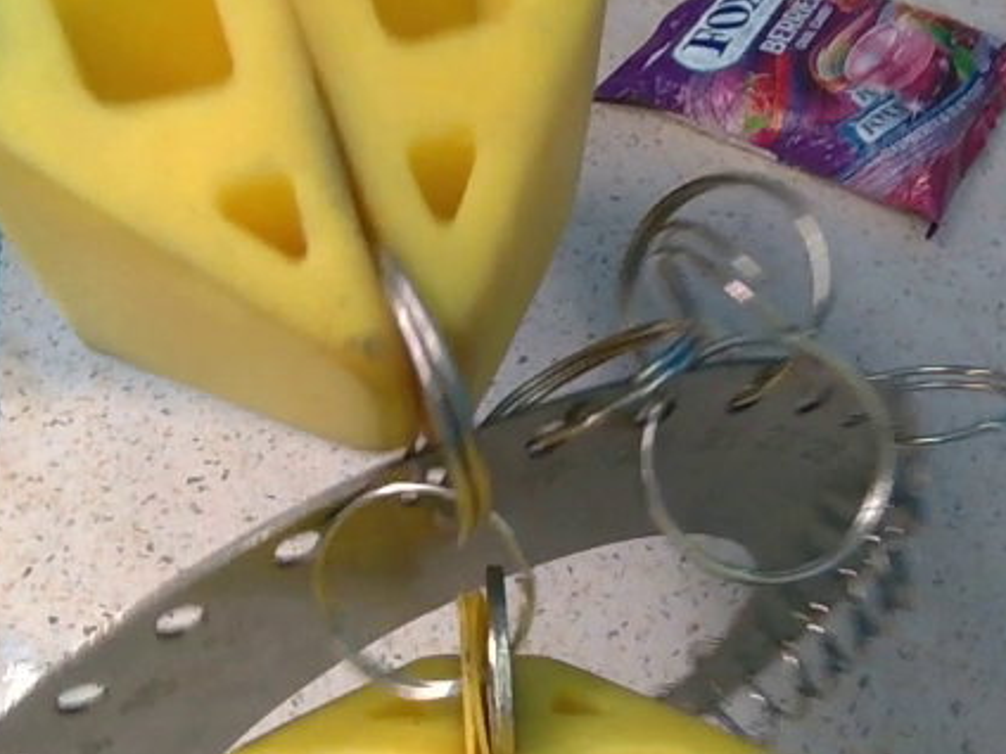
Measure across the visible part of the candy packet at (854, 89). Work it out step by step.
Real size ≈ 16.2 cm
Opposite edges: (665, 17), (986, 140)
Apparent size = √((986 − 665)² + (140 − 17)²) = 344 px
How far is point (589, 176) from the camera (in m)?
0.408
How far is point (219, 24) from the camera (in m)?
0.063
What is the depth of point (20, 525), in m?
0.304
